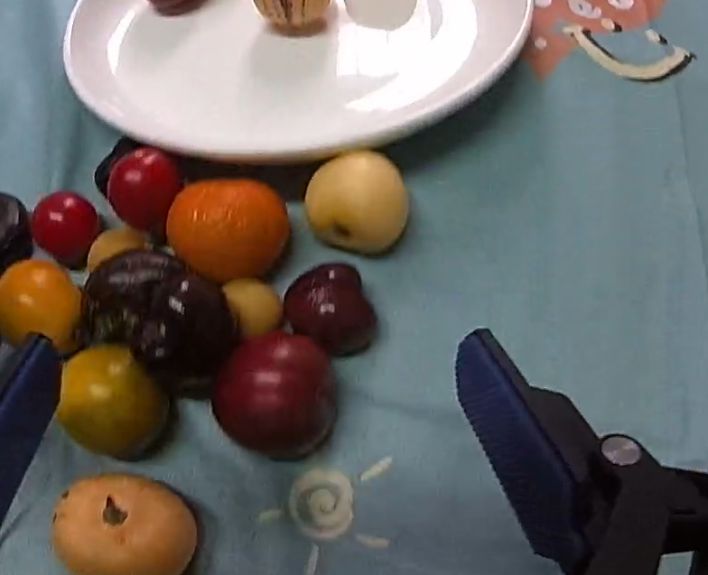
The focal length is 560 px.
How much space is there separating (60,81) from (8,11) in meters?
0.134

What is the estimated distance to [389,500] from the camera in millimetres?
175

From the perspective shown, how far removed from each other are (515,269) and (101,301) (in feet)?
0.504

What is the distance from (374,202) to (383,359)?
2.22 inches

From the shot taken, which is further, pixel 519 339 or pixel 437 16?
pixel 437 16

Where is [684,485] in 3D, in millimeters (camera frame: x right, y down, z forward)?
(56, 35, 77)

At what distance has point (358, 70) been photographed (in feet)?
0.845

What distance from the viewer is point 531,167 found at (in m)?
0.232

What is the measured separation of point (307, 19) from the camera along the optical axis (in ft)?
0.836

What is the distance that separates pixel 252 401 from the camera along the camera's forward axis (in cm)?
16.1

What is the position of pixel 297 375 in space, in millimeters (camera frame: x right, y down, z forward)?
(-16, 26, 164)

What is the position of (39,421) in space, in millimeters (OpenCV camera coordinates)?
(-61, 29, 96)

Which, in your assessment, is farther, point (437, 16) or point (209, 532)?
point (437, 16)

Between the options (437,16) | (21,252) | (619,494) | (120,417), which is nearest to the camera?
(619,494)

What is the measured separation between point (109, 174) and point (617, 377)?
222 millimetres

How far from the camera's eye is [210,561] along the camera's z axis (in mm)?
164

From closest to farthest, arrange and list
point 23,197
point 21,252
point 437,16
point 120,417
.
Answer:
1. point 120,417
2. point 21,252
3. point 23,197
4. point 437,16

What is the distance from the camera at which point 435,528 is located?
0.169 metres

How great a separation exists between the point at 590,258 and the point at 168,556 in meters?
0.185

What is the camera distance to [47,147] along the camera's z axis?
0.830ft

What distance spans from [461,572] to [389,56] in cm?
23.0

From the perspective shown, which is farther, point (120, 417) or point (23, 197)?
point (23, 197)

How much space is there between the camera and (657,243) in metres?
0.209
